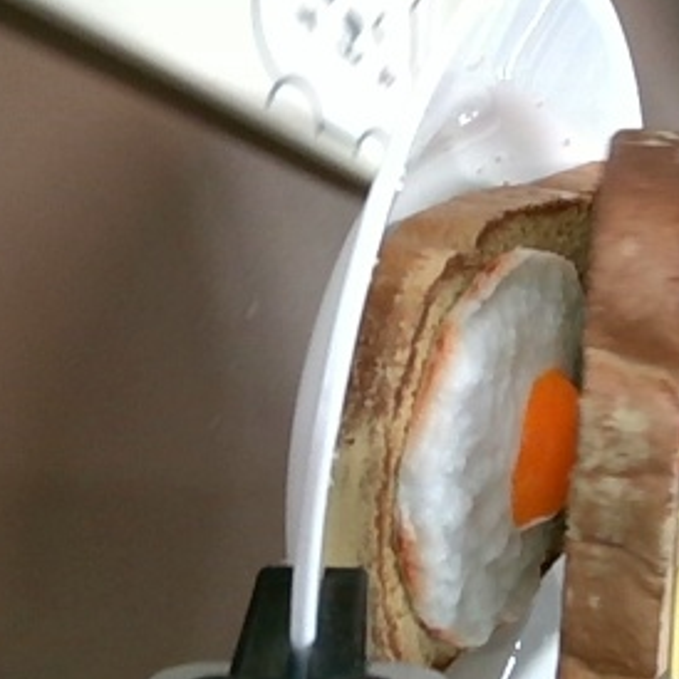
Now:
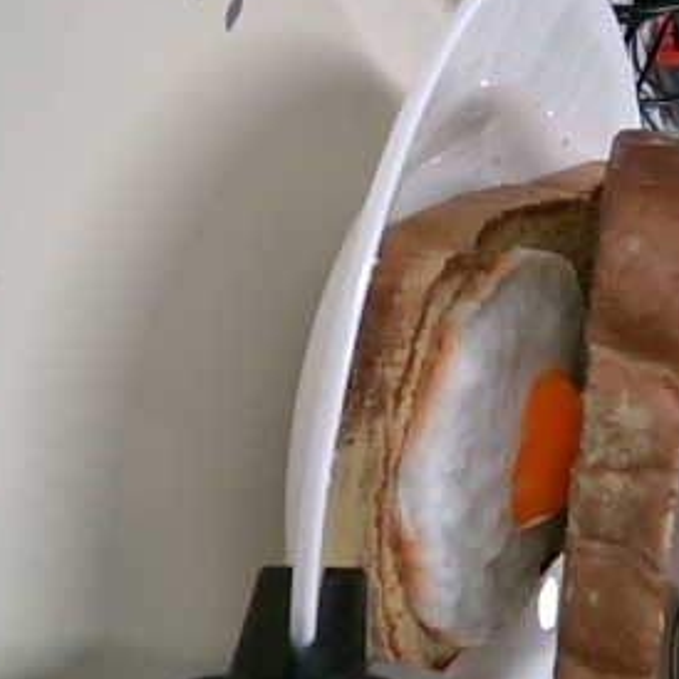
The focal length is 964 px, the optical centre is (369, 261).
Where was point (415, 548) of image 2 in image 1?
moved
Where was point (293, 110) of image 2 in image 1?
out of view
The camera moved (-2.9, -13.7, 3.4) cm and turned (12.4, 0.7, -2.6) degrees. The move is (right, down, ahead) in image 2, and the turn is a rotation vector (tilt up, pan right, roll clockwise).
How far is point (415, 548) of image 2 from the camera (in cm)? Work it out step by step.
Match in image 1: it moved, so can't triangulate
Depth ≈ 17.3 cm
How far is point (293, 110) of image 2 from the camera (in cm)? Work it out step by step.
Match in image 1: out of view, so can't triangulate
Depth ≈ 23.0 cm
